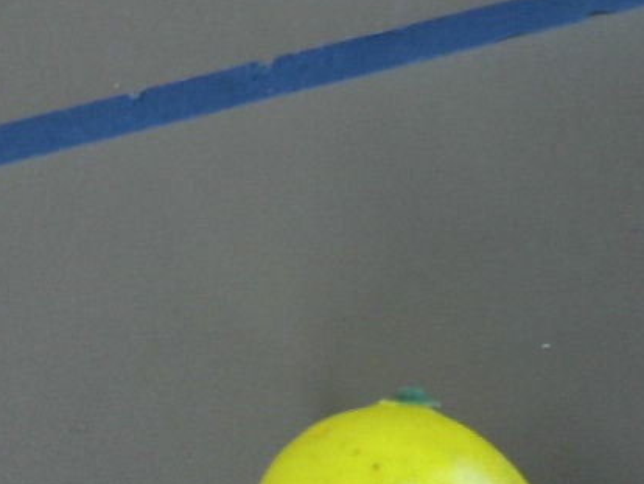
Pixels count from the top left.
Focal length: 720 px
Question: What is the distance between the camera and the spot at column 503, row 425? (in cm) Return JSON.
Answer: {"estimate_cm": 18.2}

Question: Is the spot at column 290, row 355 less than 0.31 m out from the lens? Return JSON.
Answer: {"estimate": true}

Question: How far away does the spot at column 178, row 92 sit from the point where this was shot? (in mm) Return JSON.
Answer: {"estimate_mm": 186}

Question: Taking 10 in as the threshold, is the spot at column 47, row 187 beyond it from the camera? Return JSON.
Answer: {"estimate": false}

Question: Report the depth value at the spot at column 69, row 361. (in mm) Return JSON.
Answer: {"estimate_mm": 182}

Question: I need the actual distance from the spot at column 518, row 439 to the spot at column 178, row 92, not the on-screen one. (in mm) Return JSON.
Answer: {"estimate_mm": 124}

